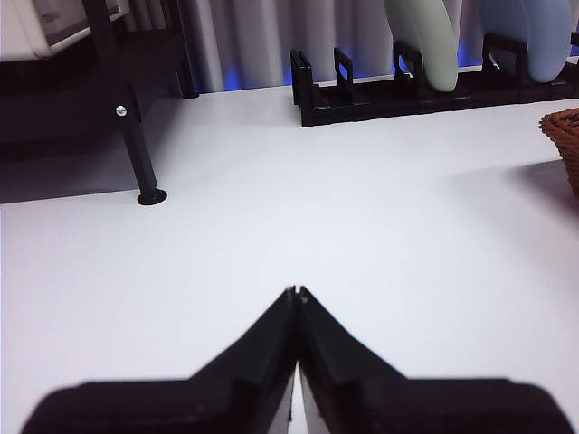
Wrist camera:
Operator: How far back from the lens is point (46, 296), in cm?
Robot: 29.8cm
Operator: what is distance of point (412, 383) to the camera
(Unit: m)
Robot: 0.056m
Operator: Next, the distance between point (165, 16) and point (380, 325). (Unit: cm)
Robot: 62.5cm
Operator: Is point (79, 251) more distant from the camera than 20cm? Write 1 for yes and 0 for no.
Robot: 1
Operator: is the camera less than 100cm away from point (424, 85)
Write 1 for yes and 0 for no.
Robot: 1
